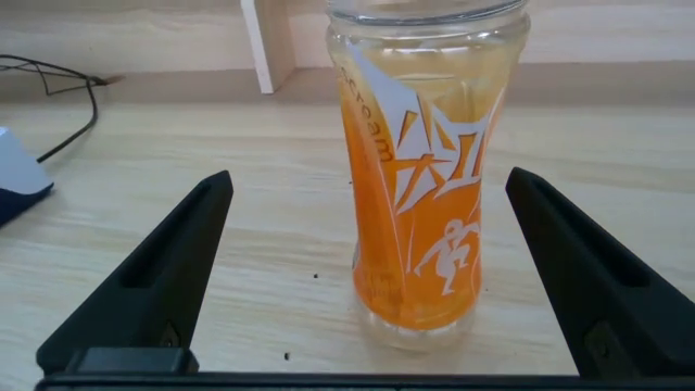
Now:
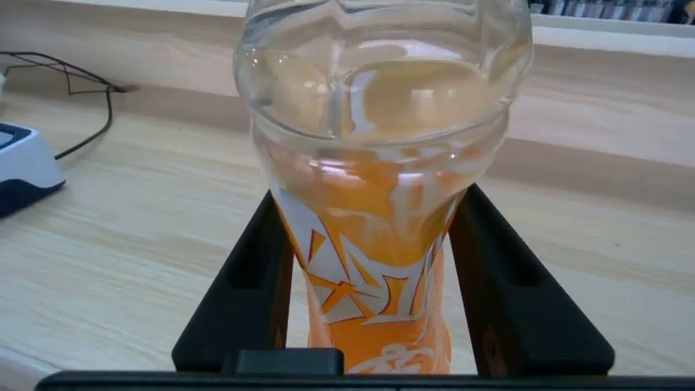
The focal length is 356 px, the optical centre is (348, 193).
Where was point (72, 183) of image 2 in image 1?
[61, 185]
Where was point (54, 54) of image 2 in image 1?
[24, 55]
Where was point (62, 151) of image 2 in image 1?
[44, 153]
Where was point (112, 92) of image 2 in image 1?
[94, 86]
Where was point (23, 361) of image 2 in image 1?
out of view
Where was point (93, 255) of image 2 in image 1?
[96, 263]
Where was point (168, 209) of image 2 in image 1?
[175, 197]
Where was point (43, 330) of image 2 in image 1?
hidden
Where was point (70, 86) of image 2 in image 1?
[47, 86]
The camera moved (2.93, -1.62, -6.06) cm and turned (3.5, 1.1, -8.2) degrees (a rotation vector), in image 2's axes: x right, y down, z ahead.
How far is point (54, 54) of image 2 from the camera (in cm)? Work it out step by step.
Same point in image 1: (24, 55)
Lens distortion: small
Without the rotation = (24, 55) rotated by (-3.5, -1.1, 8.2) degrees = (41, 33)
Parallax in y = 33 - 54 = -21 px
Pixels from centre = 33 - 193 = -160 px
Depth = (focal length * move down - pixels from centre * move ahead) / parallax = (356 * (-1.62) - (-160) * (-6.06)) / (-21) = (-576.72 - 969.6) / (-21) = -1546.32 / (-21) = 73.6 cm
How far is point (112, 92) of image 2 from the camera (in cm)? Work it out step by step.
Same point in image 1: (94, 86)
Lens distortion: small
Without the rotation = (94, 86) rotated by (-3.5, -1.1, 8.2) degrees = (105, 73)
Parallax in y = 73 - 92 = -19 px
Pixels from centre = 73 - 193 = -120 px
Depth = (focal length * move down - pixels from centre * move ahead) / parallax = (356 * (-1.62) - (-120) * (-6.06)) / (-19) = (-576.72 - 727.2) / (-19) = -1303.92 / (-19) = 68.6 cm
